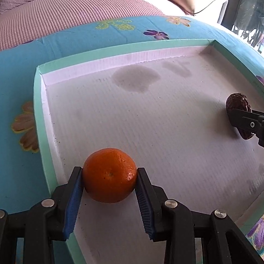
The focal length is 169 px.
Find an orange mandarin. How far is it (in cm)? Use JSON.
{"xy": [109, 174], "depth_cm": 10.3}
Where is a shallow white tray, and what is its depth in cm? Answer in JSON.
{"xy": [159, 126], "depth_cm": 16.2}
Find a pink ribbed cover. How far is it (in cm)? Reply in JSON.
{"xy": [63, 24], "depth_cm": 32.8}
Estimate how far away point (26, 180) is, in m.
0.14
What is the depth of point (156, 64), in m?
0.22
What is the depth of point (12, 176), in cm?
13.6
